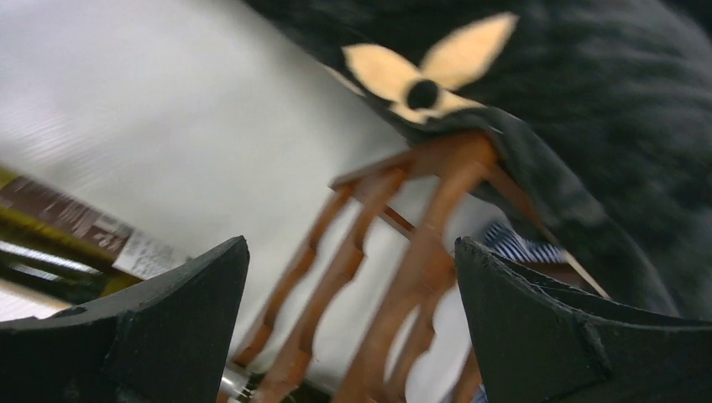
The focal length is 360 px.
Camera distance of the spot at (600, 181)?

about 253 mm

How far back is the spot at (117, 272) relative to the spot at (526, 375), as seen by the camera?

about 170 mm

What is the distance between the camera and the spot at (185, 235)?

about 398 mm

what is distance of the spot at (491, 174) to the camera

about 283 mm

Report the depth value at the spot at (456, 222).

about 593 mm

What's the distance to the spot at (322, 295) from the camera position?

about 326 mm

